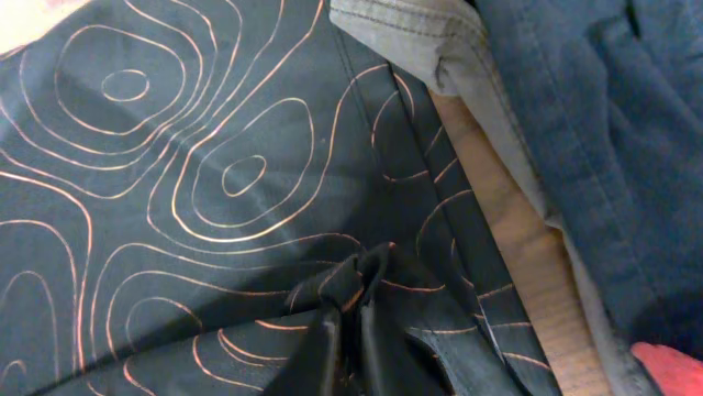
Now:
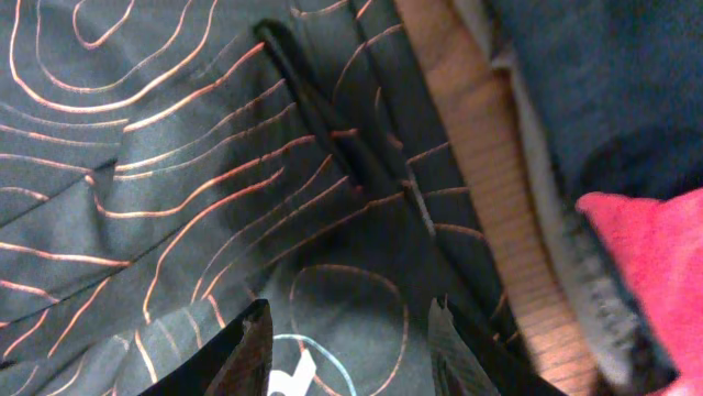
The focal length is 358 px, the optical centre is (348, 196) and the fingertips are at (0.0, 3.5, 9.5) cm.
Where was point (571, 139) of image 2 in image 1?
[620, 296]
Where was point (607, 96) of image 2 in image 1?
[647, 264]
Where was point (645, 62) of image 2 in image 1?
[675, 236]
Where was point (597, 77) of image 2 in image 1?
[636, 248]
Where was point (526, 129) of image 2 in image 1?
[580, 279]
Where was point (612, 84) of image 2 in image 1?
[649, 255]
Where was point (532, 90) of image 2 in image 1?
[582, 253]
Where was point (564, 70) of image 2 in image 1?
[607, 241]
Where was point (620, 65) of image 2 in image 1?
[655, 240]
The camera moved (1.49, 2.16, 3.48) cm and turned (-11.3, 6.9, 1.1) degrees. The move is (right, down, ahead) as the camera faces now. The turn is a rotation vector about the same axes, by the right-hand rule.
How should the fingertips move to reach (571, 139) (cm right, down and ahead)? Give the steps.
In image 1: (620, 296)
Lens distortion: small
With the camera's turn undone = (620, 296) rotated by (11.3, -6.9, -1.1) degrees = (551, 214)
Parallax in y = 214 - 139 = 75 px
Pixels from centre = 214 - 196 = 18 px
Depth = (focal length * move down - pixels from centre * move ahead) / parallax = (358 * 2.16 - 18 * 3.48) / 75 = (773.28 - 62.64) / 75 = 710.64 / 75 = 9.5 cm
Right of the camera = (x - centre x) * depth / focal length = (571 - 348) * 9.5 / 358 = 5.9 cm
Down from the camera = (y - centre y) * depth / focal length = (139 - 196) * 9.5 / 358 = -1.5 cm
From the fingertips = (right, down, depth) - fingertips = (5.9, -1.5, 9.5) - (0.0, 3.5, 9.5) = (5.9, -5.0, 0.0) cm
Between the fingers? no
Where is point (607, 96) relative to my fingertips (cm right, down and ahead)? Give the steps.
In image 1: (647, 264)
Lens distortion: small
With the camera's turn undone = (647, 264) rotated by (11.3, -6.9, -1.1) degrees = (577, 185)
Parallax in y = 185 - 96 = 89 px
Pixels from centre = 185 - 196 = -11 px
Depth = (focal length * move down - pixels from centre * move ahead) / parallax = (358 * 2.16 - (-11) * 3.48) / 89 = (773.28 - (-38.28)) / 89 = 811.56 / 89 = 9.1 cm
Right of the camera = (x - centre x) * depth / focal length = (607 - 348) * 9.1 / 358 = 6.6 cm
Down from the camera = (y - centre y) * depth / focal length = (96 - 196) * 9.1 / 358 = -2.5 cm
From the fingertips = (right, down, depth) - fingertips = (6.6, -2.5, 9.1) - (0.0, 3.5, 9.5) = (6.6, -6.0, -0.4) cm
Between the fingers? no
